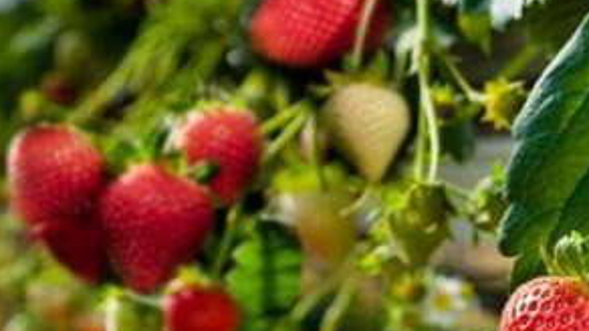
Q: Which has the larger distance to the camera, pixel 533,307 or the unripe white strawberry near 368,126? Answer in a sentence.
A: The unripe white strawberry near 368,126 is further away.
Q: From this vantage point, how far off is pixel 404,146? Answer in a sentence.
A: Pixel 404,146 sits about 54.8 centimetres away.
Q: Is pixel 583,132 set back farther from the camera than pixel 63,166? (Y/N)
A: N
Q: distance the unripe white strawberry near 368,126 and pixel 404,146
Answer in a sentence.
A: It comes to 1.8 centimetres.
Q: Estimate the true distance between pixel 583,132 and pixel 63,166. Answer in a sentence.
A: They're about 19.1 centimetres apart.
